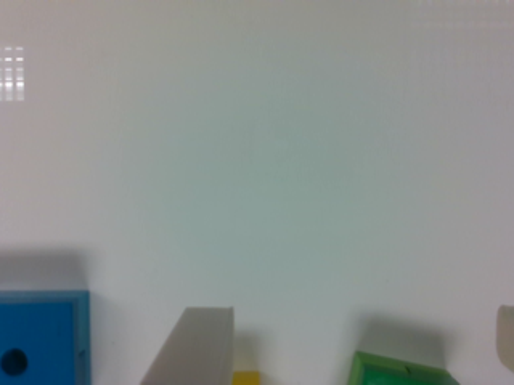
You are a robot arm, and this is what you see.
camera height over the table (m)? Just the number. 0.310
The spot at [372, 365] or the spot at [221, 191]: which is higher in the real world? spot at [372, 365]
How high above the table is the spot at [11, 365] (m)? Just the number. 0.021
